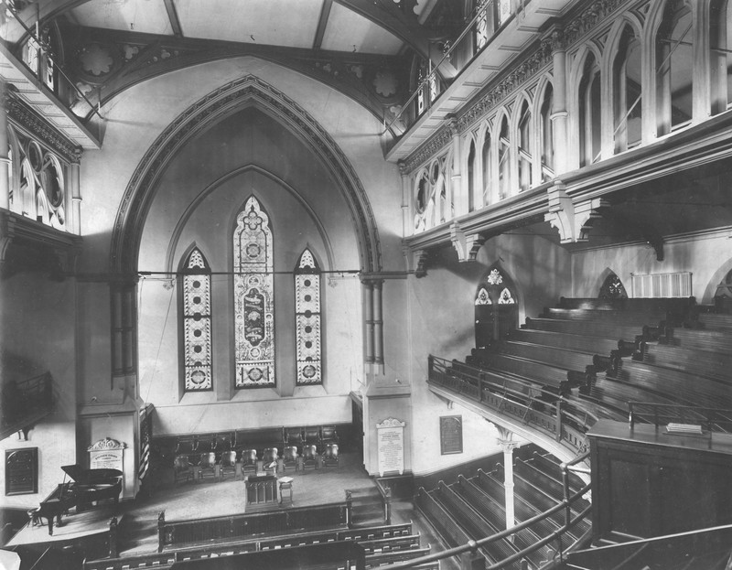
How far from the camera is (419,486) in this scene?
1408 centimetres

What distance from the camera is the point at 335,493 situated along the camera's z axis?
13.1 metres

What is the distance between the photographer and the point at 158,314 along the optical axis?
53.1ft

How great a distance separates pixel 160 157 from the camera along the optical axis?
43.1 ft

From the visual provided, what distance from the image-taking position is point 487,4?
793 cm

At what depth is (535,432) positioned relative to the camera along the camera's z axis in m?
8.84

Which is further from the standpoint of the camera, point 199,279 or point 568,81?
point 199,279

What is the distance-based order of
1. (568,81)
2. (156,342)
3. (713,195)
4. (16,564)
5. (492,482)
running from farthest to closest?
(156,342)
(492,482)
(713,195)
(568,81)
(16,564)

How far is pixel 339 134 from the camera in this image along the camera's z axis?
550 inches

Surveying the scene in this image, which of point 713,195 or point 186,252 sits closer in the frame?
point 713,195

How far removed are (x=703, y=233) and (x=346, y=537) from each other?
10.9 meters

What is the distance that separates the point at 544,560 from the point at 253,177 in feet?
44.4

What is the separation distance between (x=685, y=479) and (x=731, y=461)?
478 mm

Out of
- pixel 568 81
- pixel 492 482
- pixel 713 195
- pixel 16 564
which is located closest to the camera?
pixel 16 564

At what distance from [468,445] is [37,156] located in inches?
507

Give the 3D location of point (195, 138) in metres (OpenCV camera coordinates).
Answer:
(-4.98, -4.28, 15.01)

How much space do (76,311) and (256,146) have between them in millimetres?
7585

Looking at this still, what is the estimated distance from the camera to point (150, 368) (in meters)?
16.1

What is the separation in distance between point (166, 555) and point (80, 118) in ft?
31.9

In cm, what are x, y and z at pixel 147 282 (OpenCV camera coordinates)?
(-686, -9, 1616)

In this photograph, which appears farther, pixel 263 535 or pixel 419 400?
pixel 419 400

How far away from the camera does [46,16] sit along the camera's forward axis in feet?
28.8

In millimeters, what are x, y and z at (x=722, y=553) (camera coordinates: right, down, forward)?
(2801, 2107, 4039)
